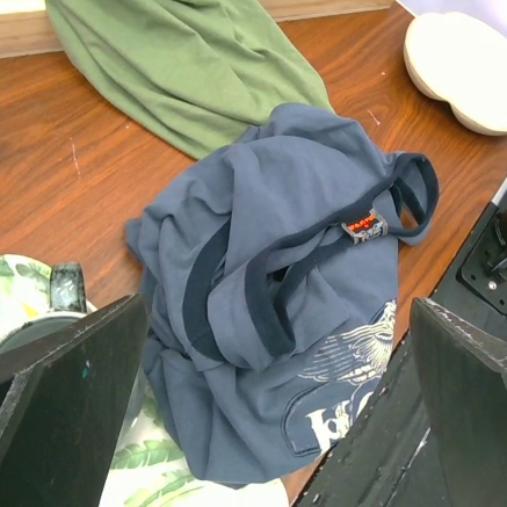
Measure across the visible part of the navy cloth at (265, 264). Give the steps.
Actual size ≈ 31.9 cm
Edges: (201, 477), (314, 107)
Size in the image = √((314 − 201)² + (477 − 107)²) = 387 px
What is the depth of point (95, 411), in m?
0.110
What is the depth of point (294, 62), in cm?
49.2
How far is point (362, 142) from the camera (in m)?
0.445
